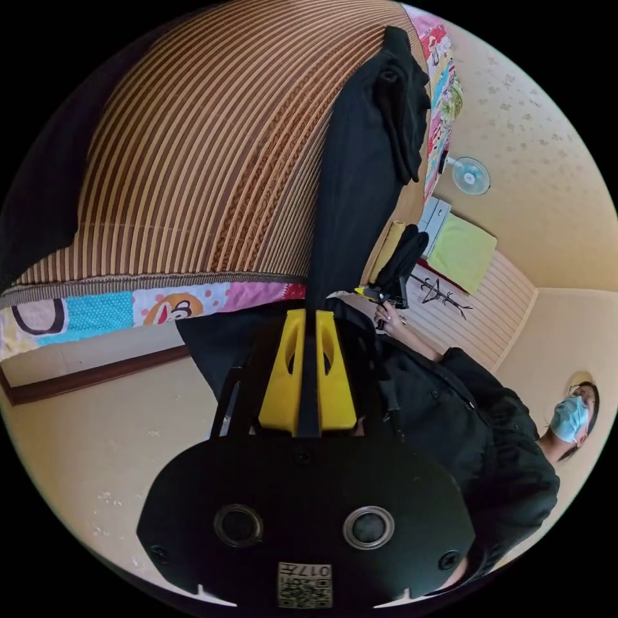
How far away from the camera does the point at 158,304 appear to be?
14.7cm

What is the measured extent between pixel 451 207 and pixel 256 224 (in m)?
3.123

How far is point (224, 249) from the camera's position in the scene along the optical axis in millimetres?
184

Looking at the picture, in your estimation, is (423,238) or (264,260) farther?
(423,238)

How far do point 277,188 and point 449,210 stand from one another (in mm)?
3036

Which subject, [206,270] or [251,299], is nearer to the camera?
[206,270]

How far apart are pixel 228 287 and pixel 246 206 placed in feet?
0.342

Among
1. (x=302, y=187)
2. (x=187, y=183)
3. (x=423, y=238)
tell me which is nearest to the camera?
(x=187, y=183)

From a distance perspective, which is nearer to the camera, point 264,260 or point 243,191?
point 243,191

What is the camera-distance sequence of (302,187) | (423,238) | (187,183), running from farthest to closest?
(423,238)
(302,187)
(187,183)

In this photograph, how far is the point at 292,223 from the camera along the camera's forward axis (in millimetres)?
248

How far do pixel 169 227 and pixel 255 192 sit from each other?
10.1cm

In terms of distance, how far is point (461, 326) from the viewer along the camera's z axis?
97.40 inches

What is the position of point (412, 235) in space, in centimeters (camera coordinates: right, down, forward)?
(51.1, -40.5, 79.2)

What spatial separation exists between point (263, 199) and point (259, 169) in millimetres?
37

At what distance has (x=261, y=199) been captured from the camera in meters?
0.183

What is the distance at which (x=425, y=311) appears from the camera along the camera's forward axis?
8.943 ft

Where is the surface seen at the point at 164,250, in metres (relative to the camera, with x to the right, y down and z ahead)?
(-0.132, -0.058, 0.123)

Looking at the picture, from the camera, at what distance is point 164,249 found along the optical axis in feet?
0.403

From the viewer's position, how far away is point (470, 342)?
242.2cm

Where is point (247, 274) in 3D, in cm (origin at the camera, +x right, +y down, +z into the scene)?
(-8.9, -5.6, 23.6)

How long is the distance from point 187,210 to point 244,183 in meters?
0.067

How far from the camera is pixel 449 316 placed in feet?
8.352
